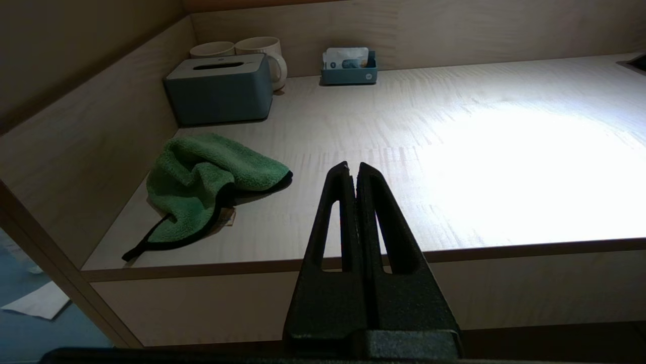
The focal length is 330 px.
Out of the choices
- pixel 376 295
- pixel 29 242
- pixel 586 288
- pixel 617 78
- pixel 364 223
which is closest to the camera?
pixel 376 295

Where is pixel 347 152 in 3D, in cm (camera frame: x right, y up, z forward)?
(3.6, 4.9, 48.7)

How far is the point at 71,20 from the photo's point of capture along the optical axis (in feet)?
1.21

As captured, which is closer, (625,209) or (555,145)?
(625,209)

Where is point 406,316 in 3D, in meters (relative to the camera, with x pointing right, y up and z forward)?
(0.018, -0.029, 0.072)

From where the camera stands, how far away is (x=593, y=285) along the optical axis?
0.37m

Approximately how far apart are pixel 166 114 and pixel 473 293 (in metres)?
0.53

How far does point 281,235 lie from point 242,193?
3.82 inches

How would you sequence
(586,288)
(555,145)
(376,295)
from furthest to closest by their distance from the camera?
1. (555,145)
2. (586,288)
3. (376,295)

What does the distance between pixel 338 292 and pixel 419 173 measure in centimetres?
37.9

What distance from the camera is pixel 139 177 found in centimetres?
46.2

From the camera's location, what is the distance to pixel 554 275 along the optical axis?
0.36 meters

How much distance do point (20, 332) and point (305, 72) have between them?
714mm

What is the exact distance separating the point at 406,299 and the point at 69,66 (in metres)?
0.45

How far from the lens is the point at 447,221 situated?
36.4 cm

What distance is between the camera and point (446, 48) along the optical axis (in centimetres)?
71.3

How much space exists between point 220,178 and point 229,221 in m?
0.05

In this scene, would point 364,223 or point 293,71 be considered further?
point 293,71

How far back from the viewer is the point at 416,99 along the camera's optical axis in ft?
2.01

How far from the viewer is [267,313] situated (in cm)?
39.3

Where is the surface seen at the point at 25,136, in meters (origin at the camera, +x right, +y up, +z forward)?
(-0.268, 0.044, 0.290)

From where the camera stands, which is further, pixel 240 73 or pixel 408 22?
pixel 408 22

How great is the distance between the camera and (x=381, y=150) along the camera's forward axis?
48.3 cm
